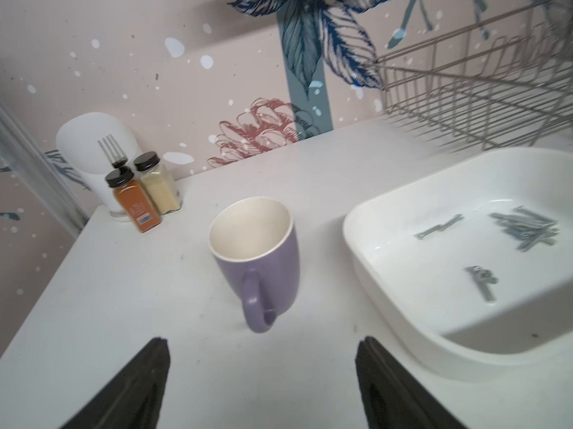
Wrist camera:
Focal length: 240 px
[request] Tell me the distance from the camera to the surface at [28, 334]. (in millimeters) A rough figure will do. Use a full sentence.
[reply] The range from the camera to the surface at [28, 334] is 297 millimeters.
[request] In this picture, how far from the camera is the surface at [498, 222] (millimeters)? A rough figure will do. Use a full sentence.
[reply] From the lens, the surface at [498, 222] is about 303 millimeters away.
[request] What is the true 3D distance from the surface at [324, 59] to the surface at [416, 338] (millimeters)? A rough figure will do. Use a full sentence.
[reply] The distance separating the surface at [324, 59] and the surface at [416, 338] is roughly 510 millimeters.
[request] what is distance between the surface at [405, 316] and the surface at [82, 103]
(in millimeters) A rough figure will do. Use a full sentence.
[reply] Measured in 3D, the distance from the surface at [405, 316] to the surface at [82, 103] is 608 millimeters.
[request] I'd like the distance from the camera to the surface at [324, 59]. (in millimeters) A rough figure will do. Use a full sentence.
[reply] The camera is separated from the surface at [324, 59] by 514 millimeters.
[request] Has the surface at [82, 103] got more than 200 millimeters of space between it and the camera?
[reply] Yes.
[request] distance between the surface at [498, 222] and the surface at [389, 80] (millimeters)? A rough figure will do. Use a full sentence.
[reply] Going straight from the surface at [498, 222] to the surface at [389, 80] covers 392 millimeters.
